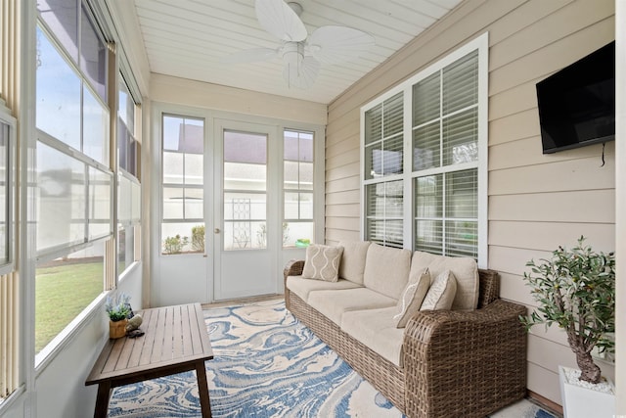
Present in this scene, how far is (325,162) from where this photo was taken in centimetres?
488

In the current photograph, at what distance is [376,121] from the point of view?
377cm

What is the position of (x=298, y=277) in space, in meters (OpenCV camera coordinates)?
(-0.17, 0.81, 3.63)

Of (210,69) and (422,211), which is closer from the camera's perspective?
(422,211)

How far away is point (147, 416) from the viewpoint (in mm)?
1908

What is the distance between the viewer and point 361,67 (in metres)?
3.65

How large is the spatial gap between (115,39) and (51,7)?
1015mm

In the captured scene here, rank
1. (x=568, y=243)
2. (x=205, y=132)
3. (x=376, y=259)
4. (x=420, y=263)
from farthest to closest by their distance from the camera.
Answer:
(x=205, y=132) → (x=376, y=259) → (x=420, y=263) → (x=568, y=243)

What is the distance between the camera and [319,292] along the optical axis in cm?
304

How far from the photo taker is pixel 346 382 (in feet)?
7.48

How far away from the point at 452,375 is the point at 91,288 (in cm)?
231

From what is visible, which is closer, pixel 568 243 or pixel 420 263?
pixel 568 243

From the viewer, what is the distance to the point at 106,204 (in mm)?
2035

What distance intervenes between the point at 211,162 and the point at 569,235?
12.5 feet

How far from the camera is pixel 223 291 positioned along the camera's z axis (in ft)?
14.0

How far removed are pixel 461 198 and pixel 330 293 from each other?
1478 mm

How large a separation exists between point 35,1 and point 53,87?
38 centimetres

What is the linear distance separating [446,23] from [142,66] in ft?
9.91

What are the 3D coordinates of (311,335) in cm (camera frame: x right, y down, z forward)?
(-1, 128, 311)

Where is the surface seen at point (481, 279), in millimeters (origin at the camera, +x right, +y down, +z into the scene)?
(1263, 527, 2291)

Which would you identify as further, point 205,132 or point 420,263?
point 205,132

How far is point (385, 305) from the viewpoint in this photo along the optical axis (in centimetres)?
267

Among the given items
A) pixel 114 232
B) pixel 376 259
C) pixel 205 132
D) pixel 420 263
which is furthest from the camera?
pixel 205 132
